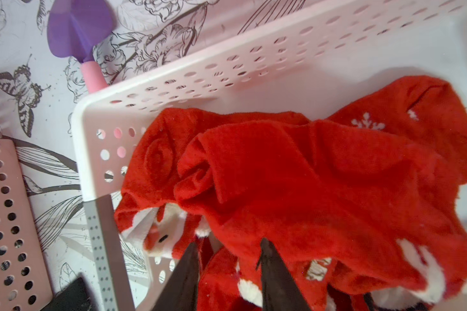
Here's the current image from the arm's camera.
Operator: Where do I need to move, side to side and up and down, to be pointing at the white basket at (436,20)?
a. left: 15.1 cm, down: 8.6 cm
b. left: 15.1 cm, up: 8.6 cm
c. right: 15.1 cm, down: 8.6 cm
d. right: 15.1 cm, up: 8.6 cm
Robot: d. right: 15.1 cm, up: 8.6 cm
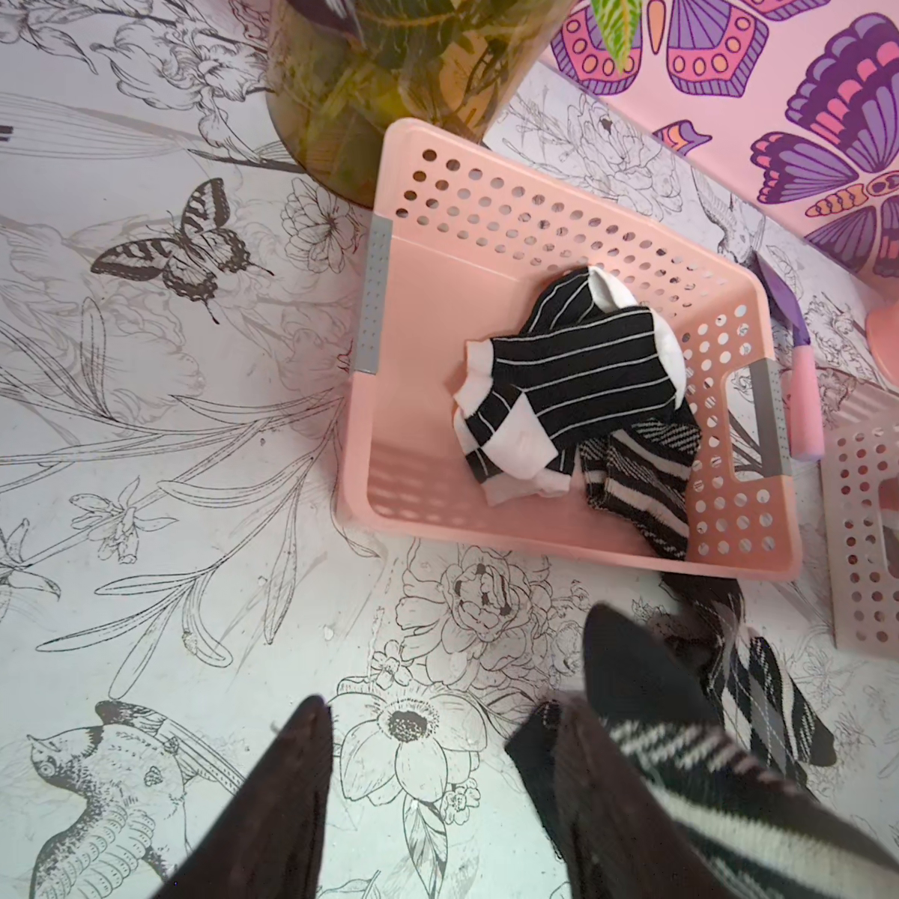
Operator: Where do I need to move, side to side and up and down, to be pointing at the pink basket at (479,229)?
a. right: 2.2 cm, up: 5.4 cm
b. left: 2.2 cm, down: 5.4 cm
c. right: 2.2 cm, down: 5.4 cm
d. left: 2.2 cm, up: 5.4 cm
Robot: a. right: 2.2 cm, up: 5.4 cm
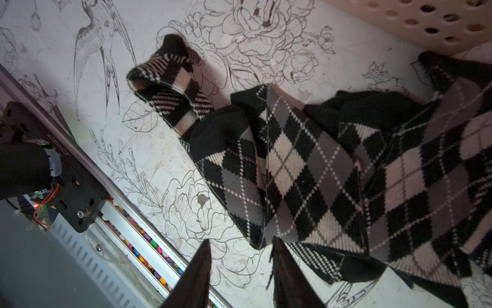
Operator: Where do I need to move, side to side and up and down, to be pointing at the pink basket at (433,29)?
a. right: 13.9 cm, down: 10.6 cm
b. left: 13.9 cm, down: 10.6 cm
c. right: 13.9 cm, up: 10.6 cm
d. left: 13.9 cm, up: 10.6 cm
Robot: c. right: 13.9 cm, up: 10.6 cm
